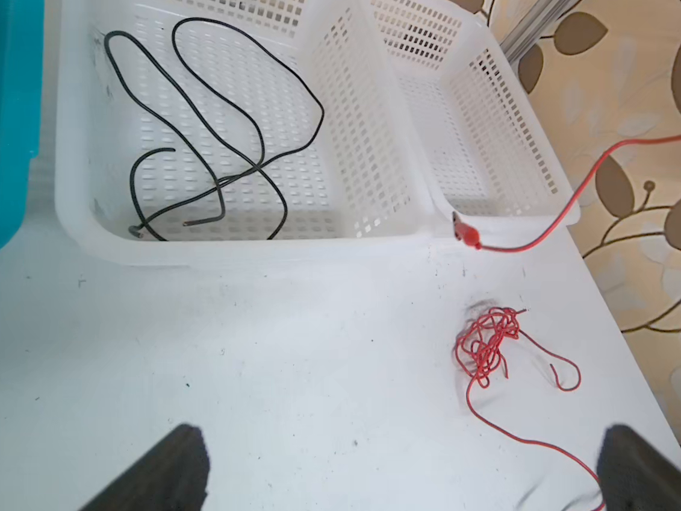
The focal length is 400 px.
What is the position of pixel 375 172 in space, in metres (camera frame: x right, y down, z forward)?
(0.038, -0.080, 0.406)

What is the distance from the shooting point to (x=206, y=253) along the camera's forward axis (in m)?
0.255

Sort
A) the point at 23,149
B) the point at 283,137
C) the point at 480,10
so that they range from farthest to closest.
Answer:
the point at 480,10, the point at 283,137, the point at 23,149

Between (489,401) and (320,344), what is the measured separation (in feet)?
0.660

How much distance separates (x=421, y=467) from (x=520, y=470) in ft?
0.411

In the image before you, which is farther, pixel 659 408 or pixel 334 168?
pixel 659 408

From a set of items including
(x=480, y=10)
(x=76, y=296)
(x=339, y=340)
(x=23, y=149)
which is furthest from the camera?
(x=480, y=10)

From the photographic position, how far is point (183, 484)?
96mm

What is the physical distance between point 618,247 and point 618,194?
0.281ft

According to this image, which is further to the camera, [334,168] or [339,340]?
[334,168]

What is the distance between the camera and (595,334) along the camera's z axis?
55.9 centimetres

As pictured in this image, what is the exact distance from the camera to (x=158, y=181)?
368 millimetres

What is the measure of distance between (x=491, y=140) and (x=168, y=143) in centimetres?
42.8

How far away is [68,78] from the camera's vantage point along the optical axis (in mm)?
257

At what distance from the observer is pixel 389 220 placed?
38.7 cm

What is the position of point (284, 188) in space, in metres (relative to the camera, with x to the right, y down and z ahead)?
(-0.054, -0.065, 0.420)

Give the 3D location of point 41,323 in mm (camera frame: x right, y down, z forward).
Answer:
(-192, 40, 305)

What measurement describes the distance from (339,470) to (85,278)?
0.766ft

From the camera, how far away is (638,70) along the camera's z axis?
0.567 meters

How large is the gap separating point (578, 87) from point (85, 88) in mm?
730

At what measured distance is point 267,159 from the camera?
16.73 inches

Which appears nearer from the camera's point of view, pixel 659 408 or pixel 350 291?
pixel 350 291

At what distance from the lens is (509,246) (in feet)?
1.808
